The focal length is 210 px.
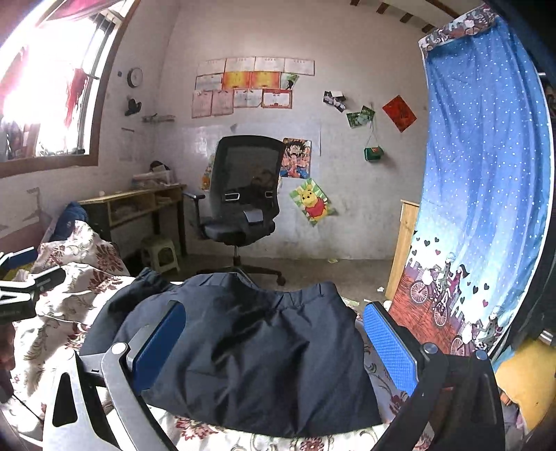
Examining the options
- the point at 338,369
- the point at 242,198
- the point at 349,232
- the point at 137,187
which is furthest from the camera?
the point at 349,232

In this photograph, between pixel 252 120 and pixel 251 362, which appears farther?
pixel 252 120

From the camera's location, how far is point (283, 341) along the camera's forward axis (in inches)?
11.83

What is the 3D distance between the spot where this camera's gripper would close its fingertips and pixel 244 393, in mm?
188

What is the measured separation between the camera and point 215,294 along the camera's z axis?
0.34 meters

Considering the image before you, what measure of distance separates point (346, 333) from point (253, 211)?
0.95m

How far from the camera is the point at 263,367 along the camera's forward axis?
10.01 inches

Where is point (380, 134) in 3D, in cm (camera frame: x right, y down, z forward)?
(103.4, -104.9, 170.3)

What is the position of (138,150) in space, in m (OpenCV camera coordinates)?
(-1.228, -0.824, 1.501)

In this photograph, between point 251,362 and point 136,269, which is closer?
point 251,362

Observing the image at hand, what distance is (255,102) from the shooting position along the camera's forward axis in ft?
5.43

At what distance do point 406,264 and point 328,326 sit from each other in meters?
0.75

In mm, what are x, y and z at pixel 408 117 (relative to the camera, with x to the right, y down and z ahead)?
(1405, -1312, 1625)

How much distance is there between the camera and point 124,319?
0.31m

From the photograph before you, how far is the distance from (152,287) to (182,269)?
145.9cm

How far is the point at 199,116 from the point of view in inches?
66.20

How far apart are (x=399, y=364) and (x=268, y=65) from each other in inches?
89.82

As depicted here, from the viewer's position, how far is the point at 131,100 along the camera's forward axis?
1.18 m

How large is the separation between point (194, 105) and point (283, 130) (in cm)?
91.0

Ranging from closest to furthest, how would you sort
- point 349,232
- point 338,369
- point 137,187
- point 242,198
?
point 338,369, point 242,198, point 137,187, point 349,232

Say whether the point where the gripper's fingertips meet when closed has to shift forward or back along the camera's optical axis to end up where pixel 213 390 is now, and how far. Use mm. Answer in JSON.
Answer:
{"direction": "forward", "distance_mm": 92}

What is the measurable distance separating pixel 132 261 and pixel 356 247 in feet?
6.89

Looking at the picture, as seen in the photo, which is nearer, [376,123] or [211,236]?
[211,236]

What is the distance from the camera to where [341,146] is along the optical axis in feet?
5.78

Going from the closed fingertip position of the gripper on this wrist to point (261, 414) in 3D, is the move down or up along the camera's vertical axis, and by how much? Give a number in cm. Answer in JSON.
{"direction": "down", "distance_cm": 18.4}

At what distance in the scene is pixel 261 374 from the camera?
0.24 m

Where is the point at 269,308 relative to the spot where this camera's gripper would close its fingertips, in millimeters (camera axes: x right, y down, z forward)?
(-11, 88, 256)
